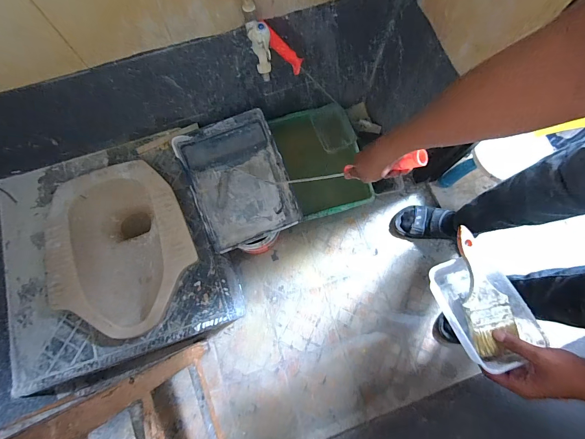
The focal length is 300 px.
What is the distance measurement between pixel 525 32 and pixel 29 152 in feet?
3.87

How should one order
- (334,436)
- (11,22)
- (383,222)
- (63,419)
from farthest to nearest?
(383,222) → (334,436) → (11,22) → (63,419)

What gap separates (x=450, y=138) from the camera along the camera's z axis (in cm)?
38.7

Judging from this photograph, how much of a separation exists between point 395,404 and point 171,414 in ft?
2.26

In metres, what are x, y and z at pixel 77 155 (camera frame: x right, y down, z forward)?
(-0.646, -0.191, 0.901)

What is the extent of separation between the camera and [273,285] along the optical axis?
103.9 centimetres

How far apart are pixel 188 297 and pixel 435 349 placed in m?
0.79

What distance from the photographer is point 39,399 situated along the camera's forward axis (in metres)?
0.80

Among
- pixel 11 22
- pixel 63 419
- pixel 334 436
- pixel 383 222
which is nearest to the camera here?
pixel 63 419

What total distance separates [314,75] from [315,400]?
40.14 inches

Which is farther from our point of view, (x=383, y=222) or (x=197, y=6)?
(x=383, y=222)

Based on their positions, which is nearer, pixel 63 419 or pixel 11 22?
pixel 63 419

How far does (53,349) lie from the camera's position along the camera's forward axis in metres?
0.79

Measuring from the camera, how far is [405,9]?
0.78 metres

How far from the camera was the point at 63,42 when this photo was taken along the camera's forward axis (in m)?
0.60

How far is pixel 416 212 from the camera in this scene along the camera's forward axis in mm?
1047

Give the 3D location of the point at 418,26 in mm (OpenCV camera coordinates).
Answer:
(323, -496, 770)

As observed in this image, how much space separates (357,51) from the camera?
36.71 inches

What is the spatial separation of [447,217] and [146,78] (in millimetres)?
981

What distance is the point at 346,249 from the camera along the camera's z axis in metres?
1.06

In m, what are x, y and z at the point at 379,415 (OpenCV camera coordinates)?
(0.262, 0.593, 0.906)

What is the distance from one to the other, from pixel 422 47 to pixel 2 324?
1.32 meters

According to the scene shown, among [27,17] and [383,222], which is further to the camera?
[383,222]
